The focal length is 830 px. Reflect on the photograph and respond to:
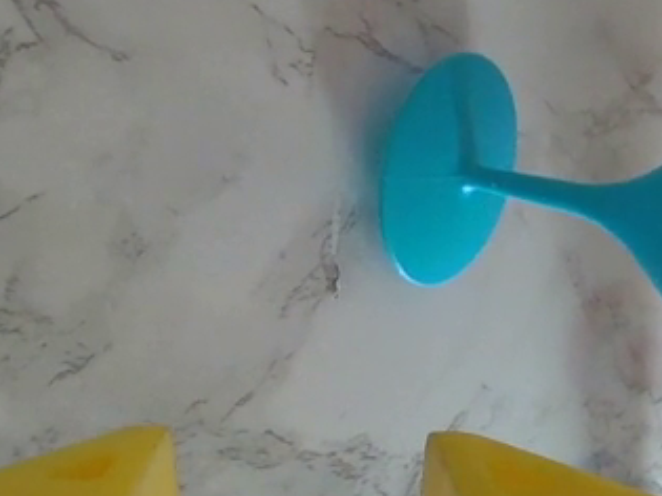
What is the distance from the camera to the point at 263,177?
0.220 m

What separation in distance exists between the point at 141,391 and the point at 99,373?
0.014m

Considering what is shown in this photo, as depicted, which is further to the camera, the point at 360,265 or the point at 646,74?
the point at 646,74

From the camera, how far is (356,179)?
9.79 inches

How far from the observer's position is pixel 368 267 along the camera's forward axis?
0.258 metres

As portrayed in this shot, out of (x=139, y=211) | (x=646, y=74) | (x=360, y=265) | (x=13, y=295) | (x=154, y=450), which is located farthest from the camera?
(x=646, y=74)

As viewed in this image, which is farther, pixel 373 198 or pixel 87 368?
pixel 373 198

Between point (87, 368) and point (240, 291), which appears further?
point (240, 291)

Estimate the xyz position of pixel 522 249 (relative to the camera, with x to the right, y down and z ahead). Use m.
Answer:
(0.075, 0.000, 0.327)

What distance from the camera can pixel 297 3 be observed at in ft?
0.725

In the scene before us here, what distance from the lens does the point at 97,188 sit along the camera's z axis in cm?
18.3

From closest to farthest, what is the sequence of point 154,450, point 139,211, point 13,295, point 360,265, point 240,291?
point 154,450
point 13,295
point 139,211
point 240,291
point 360,265

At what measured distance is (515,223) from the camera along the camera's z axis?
1.056 feet

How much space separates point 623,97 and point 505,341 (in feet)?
0.439

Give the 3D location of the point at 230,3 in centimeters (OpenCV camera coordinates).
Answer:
(-2.6, -6.2, 20.4)

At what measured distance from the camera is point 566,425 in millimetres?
378

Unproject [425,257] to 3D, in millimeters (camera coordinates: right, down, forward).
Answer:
(30, 3, 265)

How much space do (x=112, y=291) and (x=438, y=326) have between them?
136 millimetres

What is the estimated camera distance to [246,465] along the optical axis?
0.756 ft

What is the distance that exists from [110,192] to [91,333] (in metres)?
0.033

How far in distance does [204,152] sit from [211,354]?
2.08 inches

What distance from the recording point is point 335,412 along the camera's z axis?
256 millimetres

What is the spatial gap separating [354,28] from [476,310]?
0.120m
